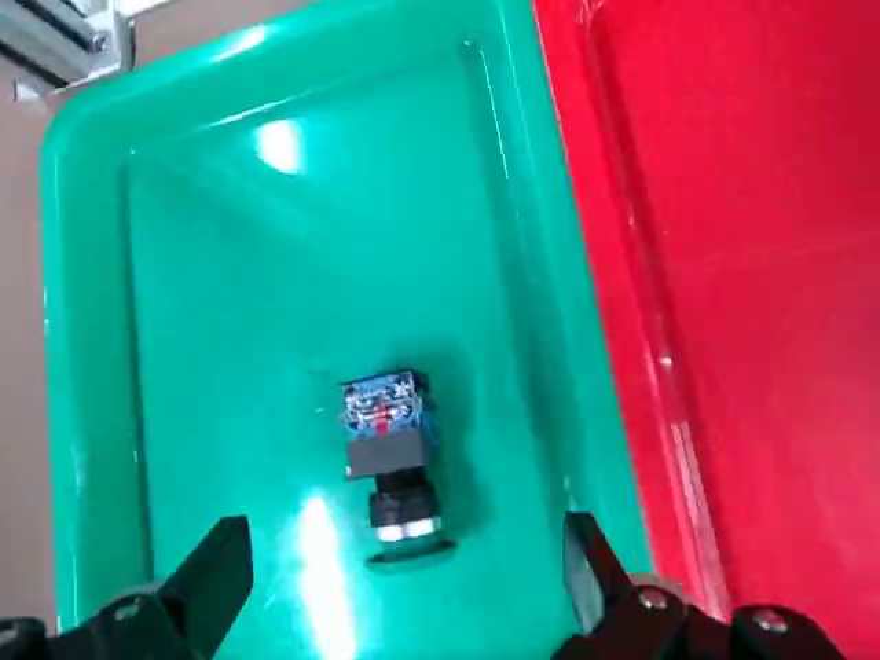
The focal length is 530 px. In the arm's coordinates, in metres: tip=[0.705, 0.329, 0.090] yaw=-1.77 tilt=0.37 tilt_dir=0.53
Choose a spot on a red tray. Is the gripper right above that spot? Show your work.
Red tray: at (719, 117)
Going straight down, the gripper lands at: (469, 484)
Offset right in the image ≈ 0.112 m
Offset up in the image ≈ 0.155 m
Image right, in the arm's axes = (cos(yaw), sin(yaw)) = (cos(-1.77), sin(-1.77)) = (-0.198, -0.980)
Image up, in the arm's axes = (-sin(yaw), cos(yaw)) = (0.980, -0.198)
Move = offset right × image right + offset up × image up = 0.112 × (-0.198, -0.980) + 0.155 × (0.980, -0.198) = (0.130, -0.140) m
Goal = tip + move = (0.705, 0.329) + (0.130, -0.140) = (0.835, 0.189) m
Length of the move = √(0.130² + (-0.140)²) = 0.191 m
Lined up (within 0.02 m)? 0.191 ≥ 0.02, so no
